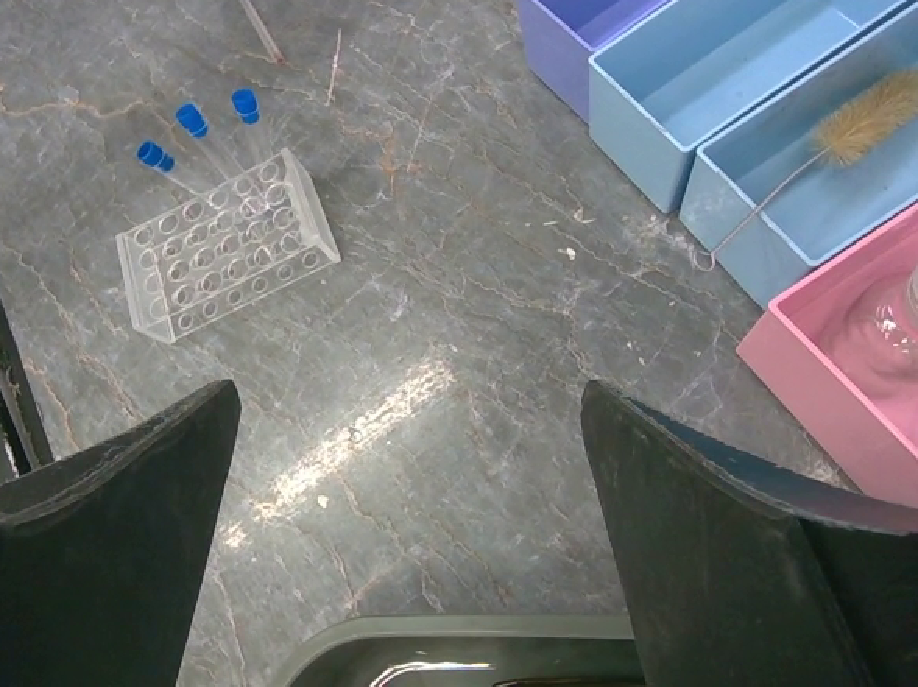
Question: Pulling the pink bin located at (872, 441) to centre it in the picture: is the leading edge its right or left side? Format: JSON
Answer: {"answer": "left"}

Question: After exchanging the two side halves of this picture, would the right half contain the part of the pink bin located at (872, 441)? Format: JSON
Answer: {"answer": "no"}

